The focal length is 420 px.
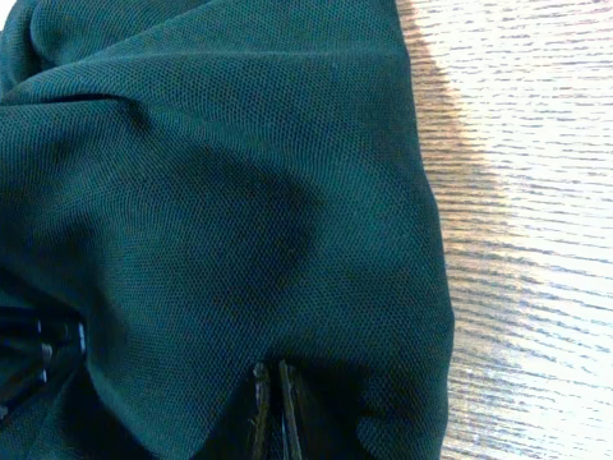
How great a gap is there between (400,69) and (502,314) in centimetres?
7.3

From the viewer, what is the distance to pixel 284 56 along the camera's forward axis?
4.17 inches

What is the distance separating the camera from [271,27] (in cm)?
12.0

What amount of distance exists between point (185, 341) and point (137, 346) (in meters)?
0.017

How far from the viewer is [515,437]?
0.386 ft

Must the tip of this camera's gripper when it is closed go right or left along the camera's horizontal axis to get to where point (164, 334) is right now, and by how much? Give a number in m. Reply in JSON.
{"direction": "left", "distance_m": 0.034}

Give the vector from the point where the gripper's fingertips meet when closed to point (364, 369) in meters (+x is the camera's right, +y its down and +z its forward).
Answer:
(0.020, -0.001, 0.006)

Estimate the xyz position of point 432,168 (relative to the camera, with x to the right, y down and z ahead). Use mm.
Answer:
(36, -18, 123)

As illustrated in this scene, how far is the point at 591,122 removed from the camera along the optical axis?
110 mm

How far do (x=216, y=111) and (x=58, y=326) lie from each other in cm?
8.1

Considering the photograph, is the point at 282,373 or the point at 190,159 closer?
the point at 282,373

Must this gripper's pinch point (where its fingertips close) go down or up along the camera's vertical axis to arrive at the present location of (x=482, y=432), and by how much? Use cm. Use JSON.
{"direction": "down", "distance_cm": 2.3}

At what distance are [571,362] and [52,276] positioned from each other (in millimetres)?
152

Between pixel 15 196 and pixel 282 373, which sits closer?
pixel 282 373

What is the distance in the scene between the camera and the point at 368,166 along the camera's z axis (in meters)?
0.105

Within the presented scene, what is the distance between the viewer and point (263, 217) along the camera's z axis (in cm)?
10.9

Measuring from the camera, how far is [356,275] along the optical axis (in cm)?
10.5

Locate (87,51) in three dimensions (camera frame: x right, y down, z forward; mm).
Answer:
(-76, -62, 138)

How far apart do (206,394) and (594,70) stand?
13.1cm

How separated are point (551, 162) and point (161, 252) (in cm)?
10.7

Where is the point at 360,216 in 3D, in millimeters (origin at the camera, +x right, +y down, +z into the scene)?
(13, -3, 105)

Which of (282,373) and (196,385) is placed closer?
(282,373)

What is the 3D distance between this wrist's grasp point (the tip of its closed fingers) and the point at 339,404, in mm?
18

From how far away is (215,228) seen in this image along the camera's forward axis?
0.359 ft

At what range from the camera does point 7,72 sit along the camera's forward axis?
0.145 metres
